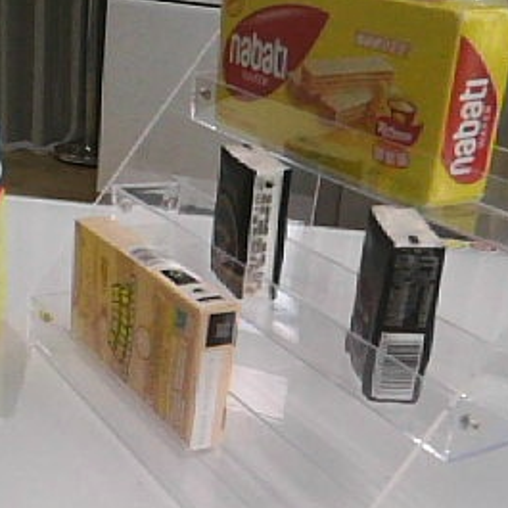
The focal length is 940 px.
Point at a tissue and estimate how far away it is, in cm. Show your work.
Position in the image: (395, 307)
Opposite edges: (378, 400), (412, 212)
Apparent span = sqrt((412 - 378)^2 + (400 - 212)^2) = 191 px
Actual span ≈ 8.4 cm
Distance = focal length * actual span / apparent span = 940 * 8.4 / 191 = 41.3 cm
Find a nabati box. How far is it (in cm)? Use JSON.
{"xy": [363, 71], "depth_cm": 47.2}
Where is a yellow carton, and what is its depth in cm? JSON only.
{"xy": [152, 347], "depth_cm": 51.5}
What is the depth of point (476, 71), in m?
0.430
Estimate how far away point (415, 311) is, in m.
0.397
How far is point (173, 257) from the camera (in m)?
0.539
